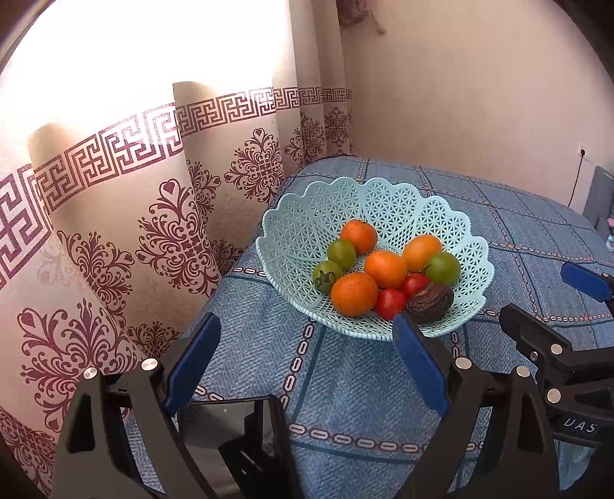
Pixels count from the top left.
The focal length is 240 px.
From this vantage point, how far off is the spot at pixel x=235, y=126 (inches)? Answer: 13.2
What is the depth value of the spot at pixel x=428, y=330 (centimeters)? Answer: 14.6
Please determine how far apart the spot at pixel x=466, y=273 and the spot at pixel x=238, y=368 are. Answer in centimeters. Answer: 21.5
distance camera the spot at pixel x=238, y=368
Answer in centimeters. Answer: 16.2
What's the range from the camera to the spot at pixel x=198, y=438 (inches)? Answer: 4.5
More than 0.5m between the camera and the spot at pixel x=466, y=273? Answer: No.
